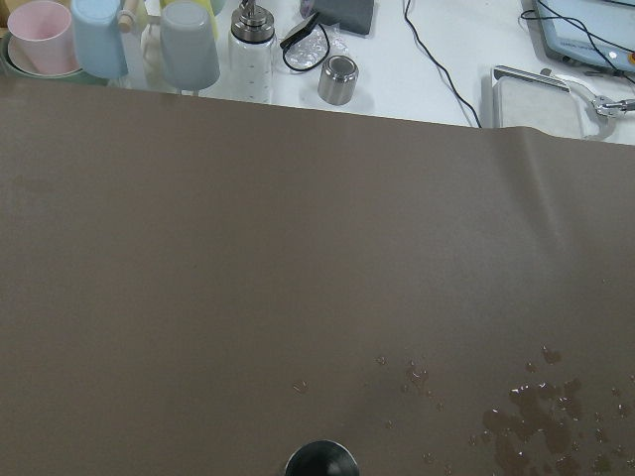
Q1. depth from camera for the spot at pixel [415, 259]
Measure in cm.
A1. The camera is 49.0 centimeters from the spot at pixel [415, 259].

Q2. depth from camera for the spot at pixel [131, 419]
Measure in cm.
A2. The camera is 37.4 centimeters from the spot at pixel [131, 419].

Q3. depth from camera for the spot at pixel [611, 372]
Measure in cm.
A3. The camera is 46.3 centimeters from the spot at pixel [611, 372].

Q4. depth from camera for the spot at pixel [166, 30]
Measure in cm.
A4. The camera is 53.0 centimeters from the spot at pixel [166, 30].

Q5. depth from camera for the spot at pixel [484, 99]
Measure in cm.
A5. The camera is 78.7 centimeters from the spot at pixel [484, 99].

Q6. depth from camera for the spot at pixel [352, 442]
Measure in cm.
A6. The camera is 39.3 centimeters from the spot at pixel [352, 442].

